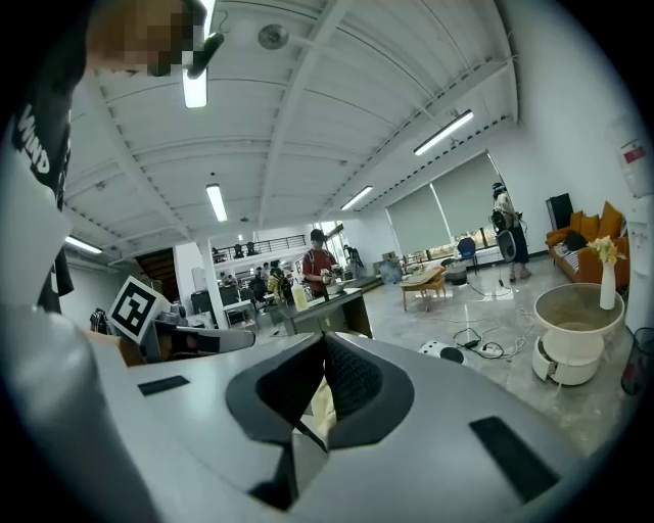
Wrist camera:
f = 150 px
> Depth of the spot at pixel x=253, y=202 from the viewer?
3057 mm
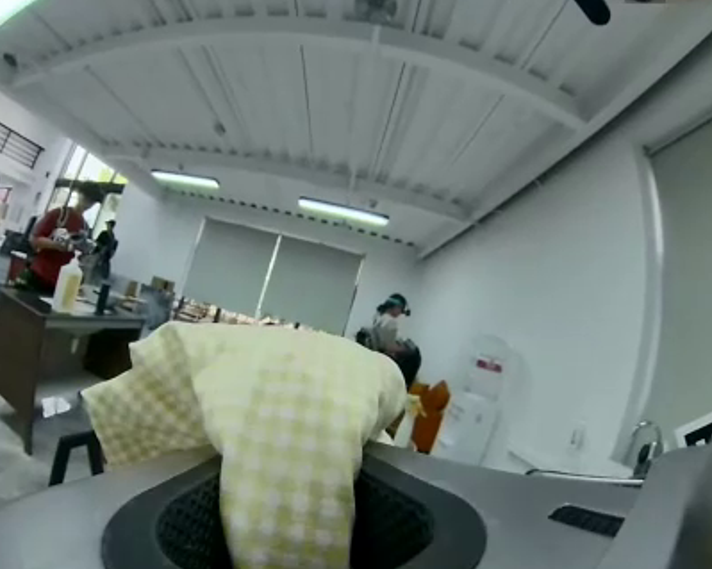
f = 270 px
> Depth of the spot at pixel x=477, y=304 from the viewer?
2913 mm
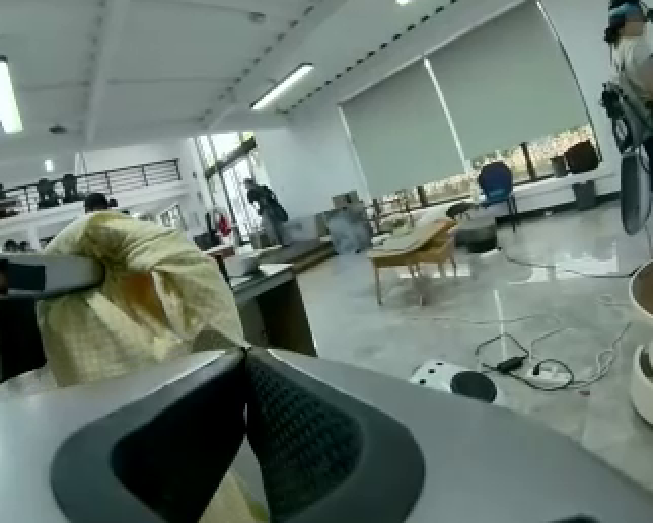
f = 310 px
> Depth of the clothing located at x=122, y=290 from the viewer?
210 mm
